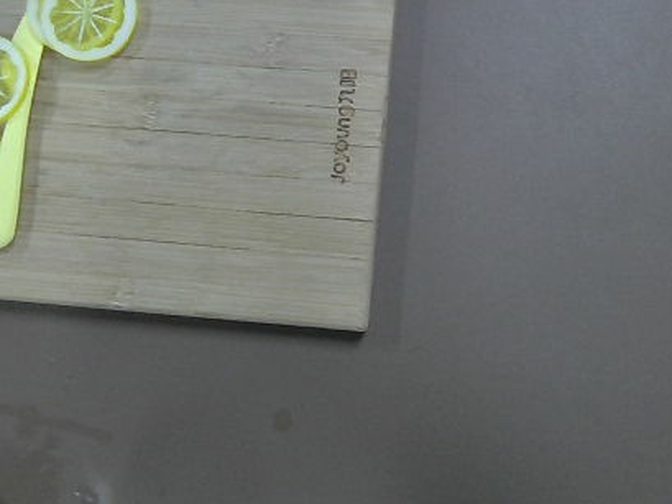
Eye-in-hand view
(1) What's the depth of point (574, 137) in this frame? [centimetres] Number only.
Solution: 45.0
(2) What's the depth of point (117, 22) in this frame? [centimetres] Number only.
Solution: 46.9
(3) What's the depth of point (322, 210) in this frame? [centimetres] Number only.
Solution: 44.8
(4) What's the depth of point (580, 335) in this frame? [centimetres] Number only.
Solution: 43.6
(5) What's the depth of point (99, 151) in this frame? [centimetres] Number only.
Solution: 46.8
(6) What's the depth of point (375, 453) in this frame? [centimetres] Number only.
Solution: 44.3
